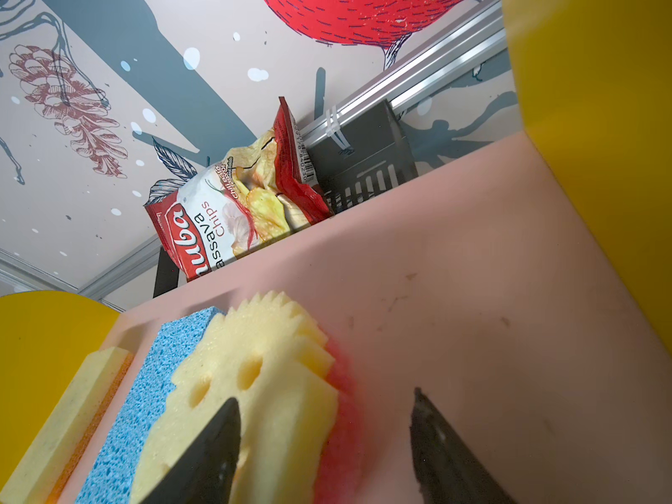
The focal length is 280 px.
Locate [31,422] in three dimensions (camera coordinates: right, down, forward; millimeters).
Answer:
(-321, 167, 286)

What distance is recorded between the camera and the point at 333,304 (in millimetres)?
167

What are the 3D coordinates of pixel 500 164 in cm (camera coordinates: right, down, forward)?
(8.9, -4.5, 15.8)

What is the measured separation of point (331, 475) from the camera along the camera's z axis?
0.115m

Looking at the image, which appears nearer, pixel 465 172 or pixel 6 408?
pixel 465 172

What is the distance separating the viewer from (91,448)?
0.749 feet

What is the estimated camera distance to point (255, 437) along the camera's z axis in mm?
89

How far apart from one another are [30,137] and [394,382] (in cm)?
58.1

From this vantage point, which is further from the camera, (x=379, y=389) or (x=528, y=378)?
(x=379, y=389)

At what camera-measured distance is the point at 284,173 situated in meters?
0.278

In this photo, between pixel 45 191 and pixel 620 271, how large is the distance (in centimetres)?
69.6

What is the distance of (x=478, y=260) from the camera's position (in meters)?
0.133

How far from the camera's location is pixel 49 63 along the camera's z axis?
0.326 metres

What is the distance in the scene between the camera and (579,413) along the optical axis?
0.287 ft

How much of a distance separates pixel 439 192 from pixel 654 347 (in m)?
0.108

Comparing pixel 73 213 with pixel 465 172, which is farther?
pixel 73 213
